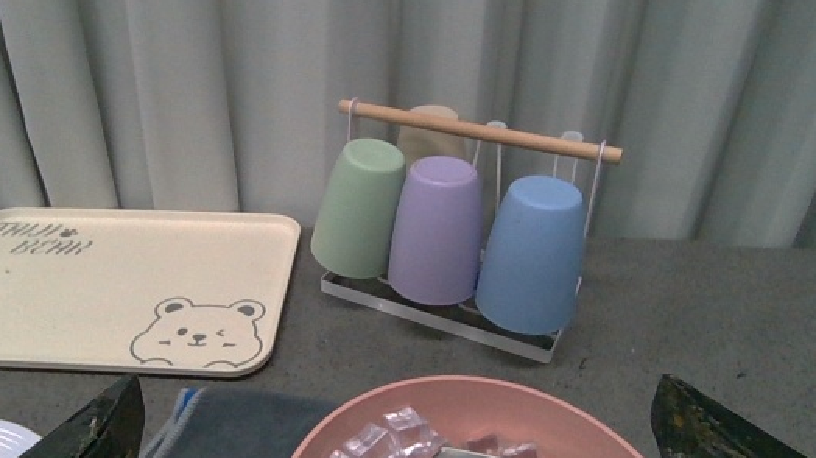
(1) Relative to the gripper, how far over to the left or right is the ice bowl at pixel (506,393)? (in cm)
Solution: 9.3 cm to the right
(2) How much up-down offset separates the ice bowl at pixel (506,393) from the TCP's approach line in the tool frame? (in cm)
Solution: 18.6 cm down
